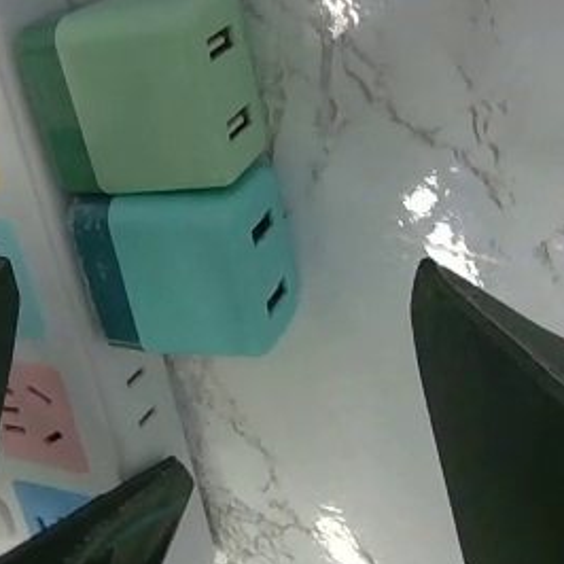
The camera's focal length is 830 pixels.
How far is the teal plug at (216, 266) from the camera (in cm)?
19.8
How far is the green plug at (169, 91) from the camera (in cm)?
18.9
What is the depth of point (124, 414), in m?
0.22
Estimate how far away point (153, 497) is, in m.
0.21
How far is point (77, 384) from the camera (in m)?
0.21
